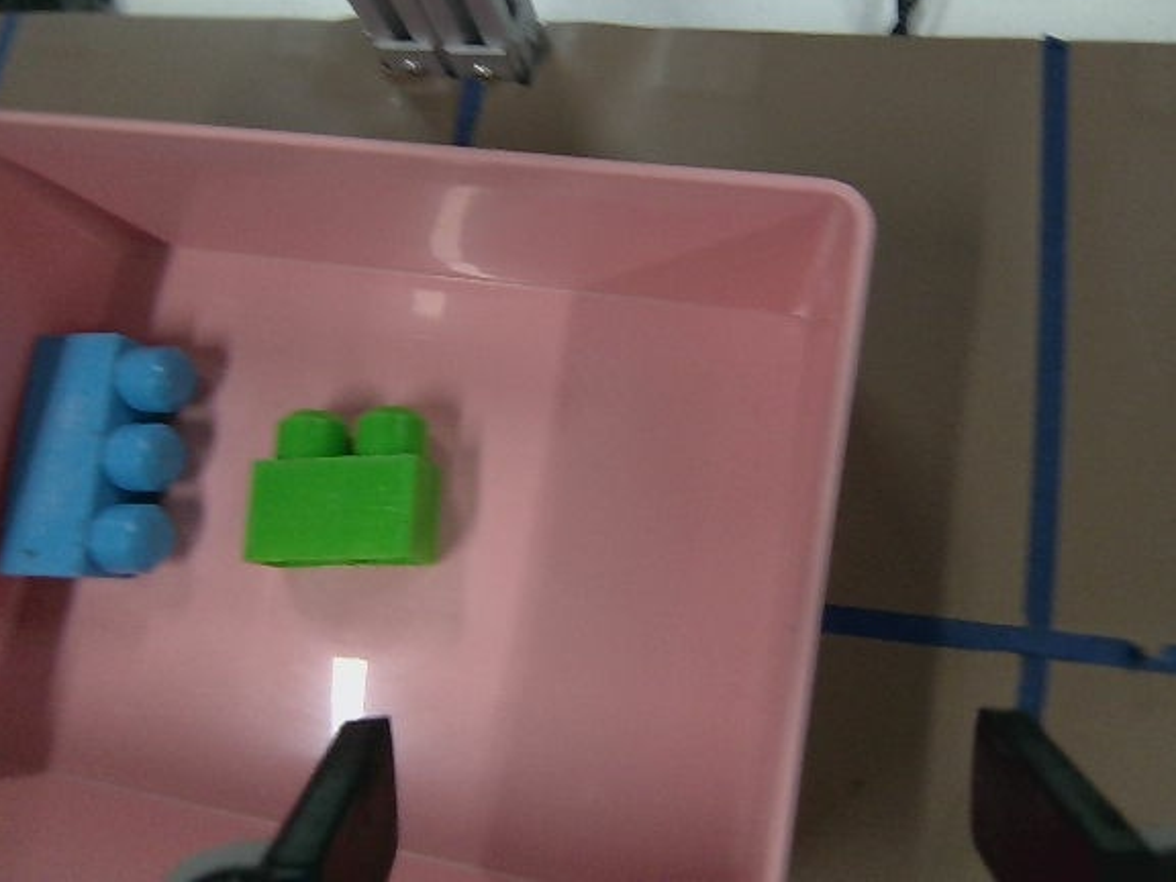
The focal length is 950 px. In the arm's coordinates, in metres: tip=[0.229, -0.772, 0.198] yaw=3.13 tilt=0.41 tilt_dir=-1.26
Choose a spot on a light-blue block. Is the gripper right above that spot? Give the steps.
Light-blue block: at (99, 454)
Going straight down, the gripper lands at: (719, 696)
Error right in the image ≈ -0.231 m
Error up in the image ≈ 0.093 m
Image right, in the arm's axes = (cos(yaw), sin(yaw)) = (cos(3.13), sin(3.13)) = (-1.000, 0.012)
Image up, in the arm's axes = (-sin(yaw), cos(yaw)) = (-0.012, -1.000)
Move = error right × image right + error up × image up = -0.231 × (-1.000, 0.012) + 0.093 × (-0.012, -1.000) = (0.230, -0.096) m
Goal = tip + move = (0.229, -0.772) + (0.230, -0.096) = (0.459, -0.868) m
Length of the move = √(0.230² + (-0.096)²) = 0.249 m
Lined up (within 0.02 m)? 0.249 ≥ 0.02, so no
